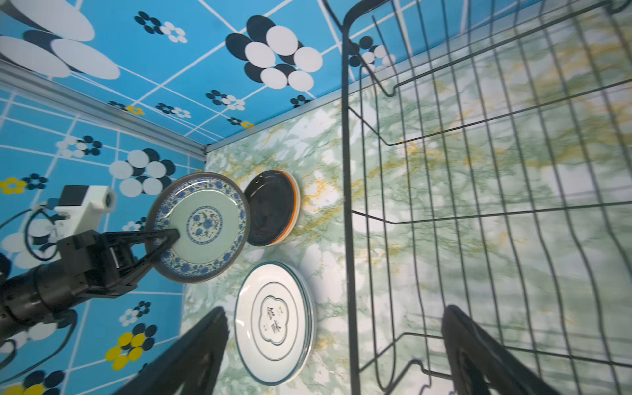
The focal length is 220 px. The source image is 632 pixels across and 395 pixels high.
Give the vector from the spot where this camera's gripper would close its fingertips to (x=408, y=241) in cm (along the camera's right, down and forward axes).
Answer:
(11.7, 1.5, 23.1)

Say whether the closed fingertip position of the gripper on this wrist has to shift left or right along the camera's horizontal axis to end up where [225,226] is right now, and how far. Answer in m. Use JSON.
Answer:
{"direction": "left", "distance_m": 0.168}

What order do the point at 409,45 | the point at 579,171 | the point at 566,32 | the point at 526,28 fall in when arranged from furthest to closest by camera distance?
the point at 409,45 > the point at 526,28 > the point at 566,32 > the point at 579,171

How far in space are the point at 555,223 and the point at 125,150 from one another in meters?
0.884

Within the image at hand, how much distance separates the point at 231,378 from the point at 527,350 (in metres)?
0.486

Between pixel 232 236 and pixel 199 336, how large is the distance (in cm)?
29.1

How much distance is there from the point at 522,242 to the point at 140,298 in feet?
2.674

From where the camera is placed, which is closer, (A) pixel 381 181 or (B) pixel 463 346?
(B) pixel 463 346

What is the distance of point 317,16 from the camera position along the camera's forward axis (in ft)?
1.187

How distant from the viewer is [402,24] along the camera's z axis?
37.0 cm

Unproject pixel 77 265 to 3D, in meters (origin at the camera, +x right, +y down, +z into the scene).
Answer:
(-0.282, 0.075, 0.248)

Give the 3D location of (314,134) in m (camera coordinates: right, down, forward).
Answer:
(-0.030, -0.117, 0.467)

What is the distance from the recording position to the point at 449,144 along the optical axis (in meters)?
0.326

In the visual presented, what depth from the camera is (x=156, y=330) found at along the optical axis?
603mm

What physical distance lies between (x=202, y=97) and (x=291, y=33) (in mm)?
284

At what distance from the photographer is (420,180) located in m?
0.336

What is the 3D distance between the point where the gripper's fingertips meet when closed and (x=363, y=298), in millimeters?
269

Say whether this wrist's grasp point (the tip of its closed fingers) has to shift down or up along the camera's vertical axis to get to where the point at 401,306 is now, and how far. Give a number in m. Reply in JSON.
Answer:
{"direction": "down", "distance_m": 0.098}

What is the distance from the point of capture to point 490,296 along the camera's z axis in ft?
0.867

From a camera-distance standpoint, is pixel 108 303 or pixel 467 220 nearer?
pixel 467 220

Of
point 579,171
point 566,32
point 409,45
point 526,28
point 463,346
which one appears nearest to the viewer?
point 463,346

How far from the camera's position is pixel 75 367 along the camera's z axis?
1.563ft

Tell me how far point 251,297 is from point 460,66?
1.679 feet

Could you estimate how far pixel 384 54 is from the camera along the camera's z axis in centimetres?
42.0

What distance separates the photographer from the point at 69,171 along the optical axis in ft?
1.655

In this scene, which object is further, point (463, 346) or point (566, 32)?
point (566, 32)

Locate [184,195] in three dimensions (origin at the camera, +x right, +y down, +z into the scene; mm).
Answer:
(-227, 3, 346)
